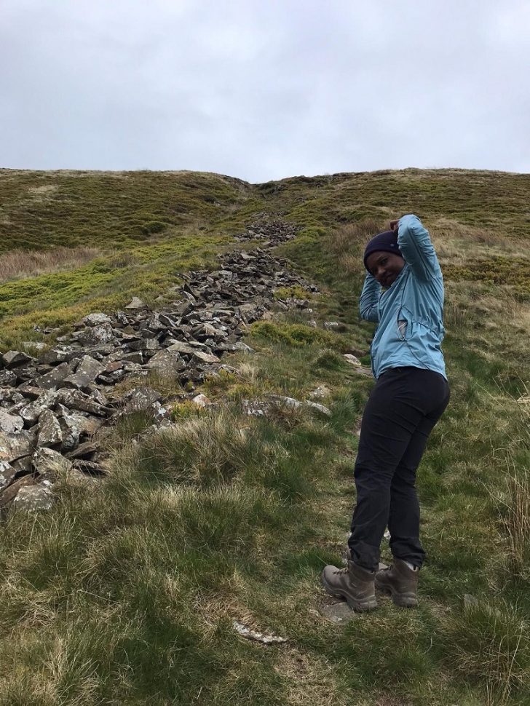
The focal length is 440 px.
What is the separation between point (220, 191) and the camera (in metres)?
58.8

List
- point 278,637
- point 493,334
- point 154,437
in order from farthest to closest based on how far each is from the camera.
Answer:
point 493,334 → point 154,437 → point 278,637

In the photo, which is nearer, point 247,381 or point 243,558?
point 243,558

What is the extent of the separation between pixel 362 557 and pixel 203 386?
4.45 m

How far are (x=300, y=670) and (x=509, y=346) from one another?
10283 mm

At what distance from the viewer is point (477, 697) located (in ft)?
8.20

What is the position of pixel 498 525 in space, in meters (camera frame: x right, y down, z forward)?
(2.09, 1.54, 3.96)

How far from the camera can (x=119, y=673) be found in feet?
8.02

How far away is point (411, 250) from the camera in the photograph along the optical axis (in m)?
3.10

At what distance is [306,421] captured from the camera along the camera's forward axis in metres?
6.07

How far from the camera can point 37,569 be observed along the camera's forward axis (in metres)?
3.14

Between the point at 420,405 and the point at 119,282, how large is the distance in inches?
624

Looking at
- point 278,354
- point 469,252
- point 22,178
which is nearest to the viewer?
point 278,354

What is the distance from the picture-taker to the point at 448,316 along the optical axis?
13.2m

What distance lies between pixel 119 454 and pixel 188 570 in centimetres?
202

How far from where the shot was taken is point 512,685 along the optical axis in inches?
98.4

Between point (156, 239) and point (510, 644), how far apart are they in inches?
1330

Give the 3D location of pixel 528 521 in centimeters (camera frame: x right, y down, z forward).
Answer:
(217, 139, 364)

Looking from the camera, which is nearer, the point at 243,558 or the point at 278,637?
the point at 278,637

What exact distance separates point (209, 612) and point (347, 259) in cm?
1803

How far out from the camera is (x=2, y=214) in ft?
126

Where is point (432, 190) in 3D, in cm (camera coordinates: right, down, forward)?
(1742, -1697, 4606)

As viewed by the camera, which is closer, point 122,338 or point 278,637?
point 278,637
